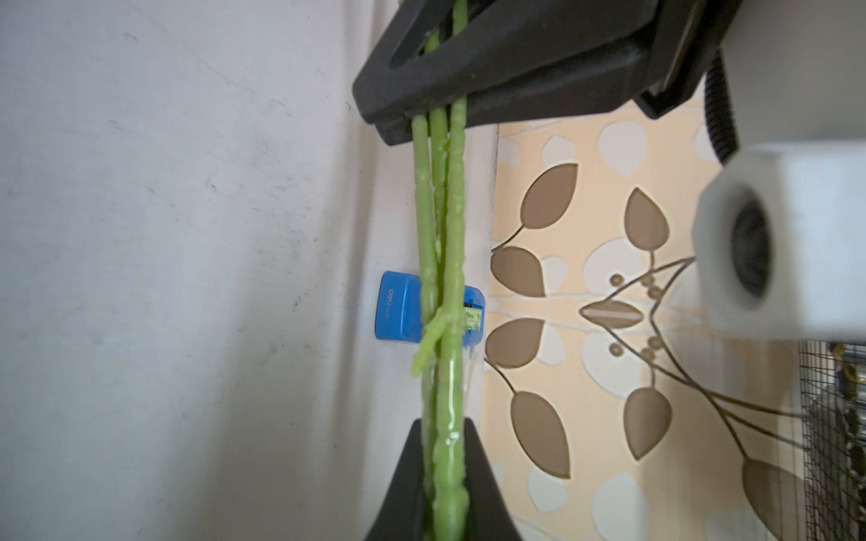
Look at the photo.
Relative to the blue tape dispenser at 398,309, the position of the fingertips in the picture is lower.
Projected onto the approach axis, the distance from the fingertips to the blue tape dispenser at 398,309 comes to 5.3 inches.
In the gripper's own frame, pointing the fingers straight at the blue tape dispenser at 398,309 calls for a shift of 1.3 inches to the left and 1.8 inches down.
